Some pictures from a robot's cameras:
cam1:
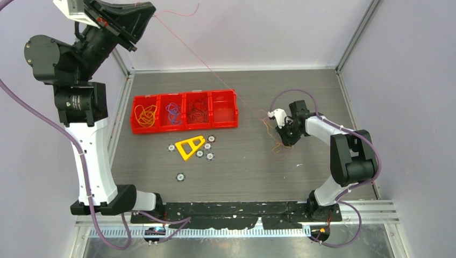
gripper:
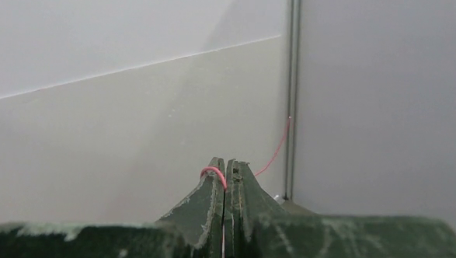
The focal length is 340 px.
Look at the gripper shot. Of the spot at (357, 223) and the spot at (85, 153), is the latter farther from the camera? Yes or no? Yes
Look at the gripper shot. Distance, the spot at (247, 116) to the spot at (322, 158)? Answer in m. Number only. 0.306
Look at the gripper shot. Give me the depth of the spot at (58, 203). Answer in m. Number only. 0.632
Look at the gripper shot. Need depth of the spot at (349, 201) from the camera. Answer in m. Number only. 1.061
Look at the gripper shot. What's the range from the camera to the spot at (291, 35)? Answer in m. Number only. 1.005
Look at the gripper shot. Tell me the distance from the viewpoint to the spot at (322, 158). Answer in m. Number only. 1.084
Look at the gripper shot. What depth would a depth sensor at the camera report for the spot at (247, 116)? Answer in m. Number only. 0.966
